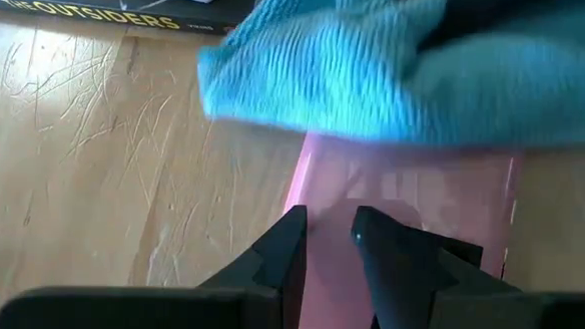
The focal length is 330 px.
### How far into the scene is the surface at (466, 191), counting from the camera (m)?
About 0.104 m.

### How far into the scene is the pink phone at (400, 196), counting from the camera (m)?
About 0.106 m.

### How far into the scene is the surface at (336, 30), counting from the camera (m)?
About 0.090 m.

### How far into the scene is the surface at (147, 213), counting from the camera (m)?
About 0.133 m.

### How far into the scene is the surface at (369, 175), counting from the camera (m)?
About 0.109 m.

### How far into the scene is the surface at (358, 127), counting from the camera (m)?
About 0.092 m.

